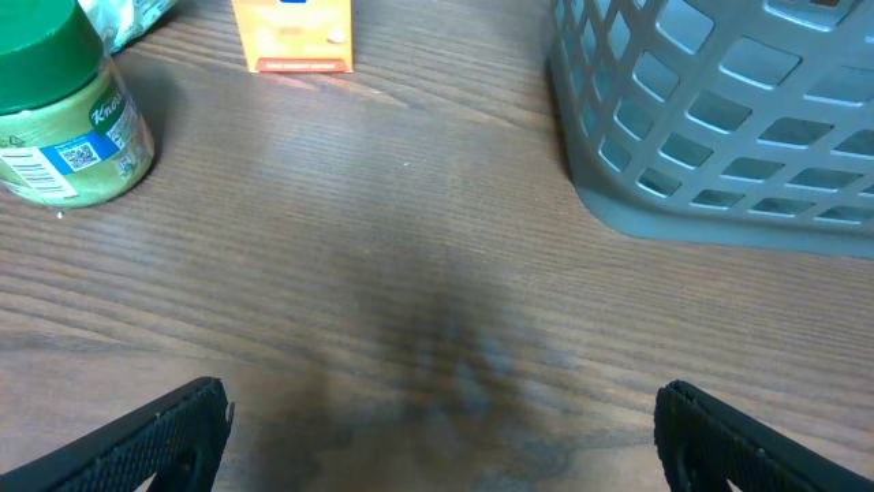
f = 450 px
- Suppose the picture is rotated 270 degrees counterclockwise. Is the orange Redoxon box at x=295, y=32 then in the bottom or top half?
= top
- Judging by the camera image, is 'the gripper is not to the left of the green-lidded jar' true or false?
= true
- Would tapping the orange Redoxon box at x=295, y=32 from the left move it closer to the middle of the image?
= yes
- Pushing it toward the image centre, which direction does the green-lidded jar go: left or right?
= right
